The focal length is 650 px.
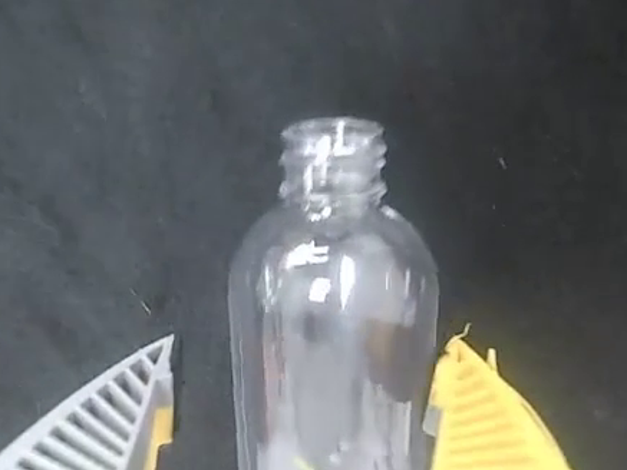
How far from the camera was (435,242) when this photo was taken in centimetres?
15.2

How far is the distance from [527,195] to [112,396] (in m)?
0.10

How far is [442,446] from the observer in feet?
0.33

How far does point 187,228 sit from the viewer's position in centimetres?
15.0

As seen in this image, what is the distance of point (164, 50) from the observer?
0.14 meters

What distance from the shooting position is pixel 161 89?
0.459 feet

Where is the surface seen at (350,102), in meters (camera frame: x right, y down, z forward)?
(0.008, -0.028, 0.142)

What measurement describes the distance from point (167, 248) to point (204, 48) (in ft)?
0.15

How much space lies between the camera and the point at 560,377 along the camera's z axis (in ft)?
0.54

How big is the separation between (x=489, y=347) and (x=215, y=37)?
9.5 centimetres

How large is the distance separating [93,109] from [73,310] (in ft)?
0.16

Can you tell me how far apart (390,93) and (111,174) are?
0.210 ft

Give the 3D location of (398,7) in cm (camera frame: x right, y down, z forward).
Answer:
(1.7, -4.5, 13.5)

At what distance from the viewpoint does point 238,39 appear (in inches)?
5.39

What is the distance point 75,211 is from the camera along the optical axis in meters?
0.15

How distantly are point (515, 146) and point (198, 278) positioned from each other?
7.6 centimetres

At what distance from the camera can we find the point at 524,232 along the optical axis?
152mm

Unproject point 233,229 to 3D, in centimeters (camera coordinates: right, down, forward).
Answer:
(-1.9, -0.1, 15.0)
